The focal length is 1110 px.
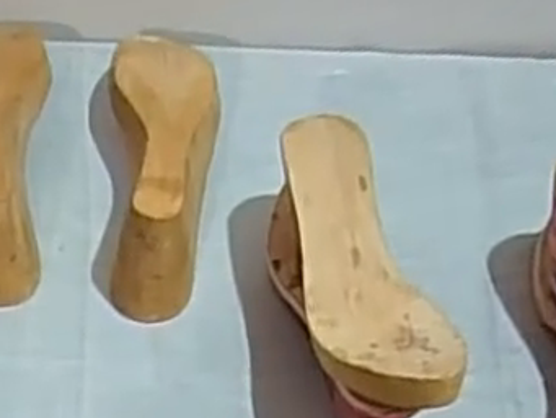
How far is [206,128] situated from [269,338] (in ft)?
0.534

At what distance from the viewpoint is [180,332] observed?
2.626 feet

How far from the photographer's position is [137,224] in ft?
2.466

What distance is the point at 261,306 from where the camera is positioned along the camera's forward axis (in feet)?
2.673

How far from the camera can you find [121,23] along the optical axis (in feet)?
3.575

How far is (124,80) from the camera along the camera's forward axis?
84.9 centimetres

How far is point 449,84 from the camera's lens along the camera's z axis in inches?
38.27

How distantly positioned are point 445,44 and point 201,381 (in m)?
0.437

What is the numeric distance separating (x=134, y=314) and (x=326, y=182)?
0.168 meters

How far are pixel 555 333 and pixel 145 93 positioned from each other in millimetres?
345

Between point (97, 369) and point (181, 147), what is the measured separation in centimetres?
17.0

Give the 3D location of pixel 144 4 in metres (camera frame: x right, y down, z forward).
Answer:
(-0.130, -0.198, 1.089)

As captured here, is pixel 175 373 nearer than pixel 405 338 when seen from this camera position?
No

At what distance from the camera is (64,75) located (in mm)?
913

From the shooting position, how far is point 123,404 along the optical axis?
757 mm

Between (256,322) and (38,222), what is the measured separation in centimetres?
18.0

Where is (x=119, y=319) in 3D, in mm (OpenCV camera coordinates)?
(-115, 80, 799)

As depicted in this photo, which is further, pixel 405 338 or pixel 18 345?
pixel 18 345

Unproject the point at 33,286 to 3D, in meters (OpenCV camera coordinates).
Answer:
(-0.177, 0.056, 0.794)

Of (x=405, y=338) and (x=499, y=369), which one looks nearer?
(x=405, y=338)

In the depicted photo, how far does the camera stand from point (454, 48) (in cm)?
105.1
